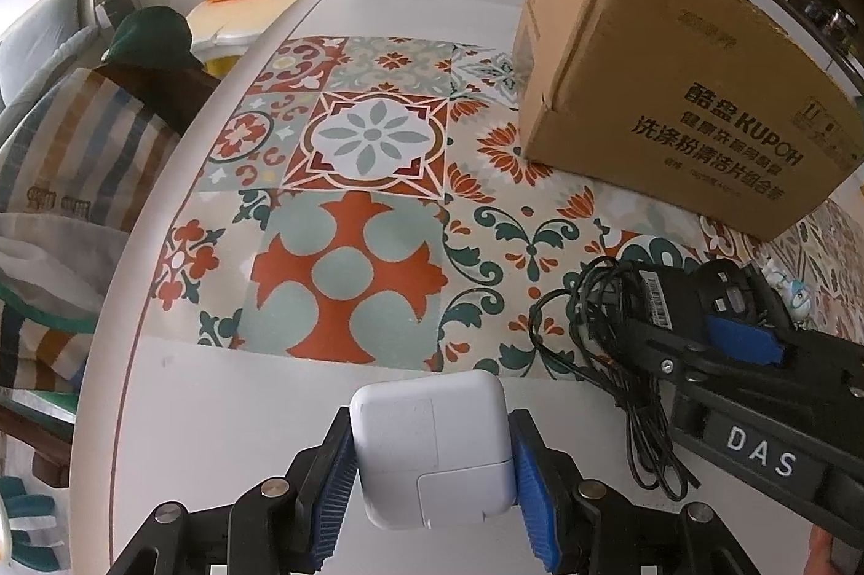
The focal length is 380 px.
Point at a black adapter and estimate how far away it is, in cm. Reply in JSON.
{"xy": [667, 292], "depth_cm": 15.2}
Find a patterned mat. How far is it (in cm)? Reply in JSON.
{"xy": [345, 182], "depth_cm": 19.3}
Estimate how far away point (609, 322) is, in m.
0.16
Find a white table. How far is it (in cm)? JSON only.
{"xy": [222, 397], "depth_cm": 14.5}
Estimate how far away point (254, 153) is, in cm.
19.7
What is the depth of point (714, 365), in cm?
8.9
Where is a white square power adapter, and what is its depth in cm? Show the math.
Pixel: (432, 446)
Endpoints: (357, 462), (512, 442)
Size in the image = √((512 - 357)² + (462 - 442)²) = 156 px
Physical size ≈ 4.3 cm
Distance = focal length × physical size / size in the image = 380 × 4.3 / 156 = 10.5 cm
